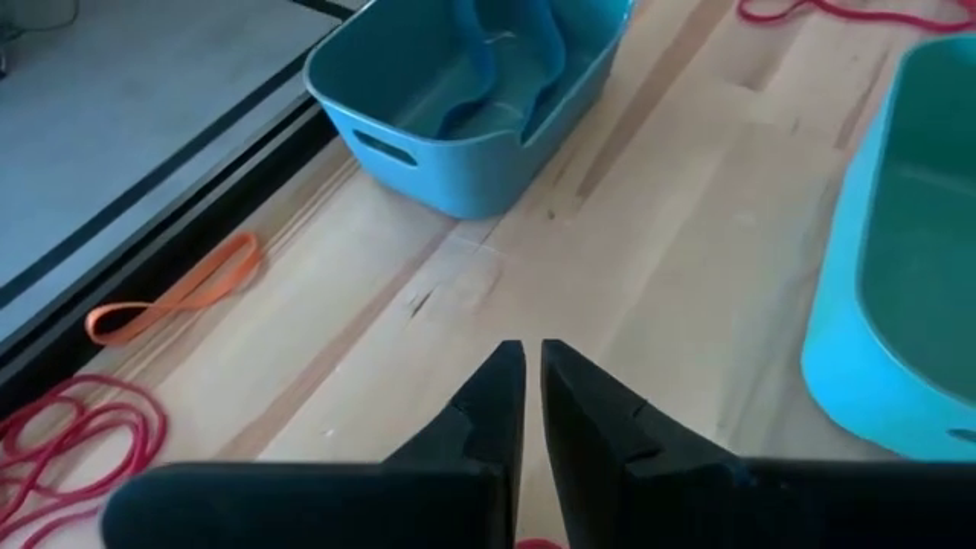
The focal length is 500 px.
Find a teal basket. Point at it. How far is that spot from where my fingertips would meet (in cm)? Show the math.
Where the fingertips would meet: at (537, 365), depth ≈ 11.0 cm
Teal basket: at (889, 365), depth ≈ 12.2 cm
Ahead = object depth - fingertip depth = 12.2 - 11.0 = 1.2 cm
Right of the fingertips ≈ 9.0 cm
Down from the fingertips ≈ 0.3 cm
Distance = √(ahead² + right² + down²) = √(1.2² + 9.0² + 0.3²) = 9.1 cm
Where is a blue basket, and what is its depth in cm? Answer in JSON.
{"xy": [455, 83], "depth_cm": 27.6}
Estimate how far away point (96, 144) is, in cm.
163.4
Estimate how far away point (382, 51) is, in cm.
24.2
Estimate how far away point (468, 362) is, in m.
0.197
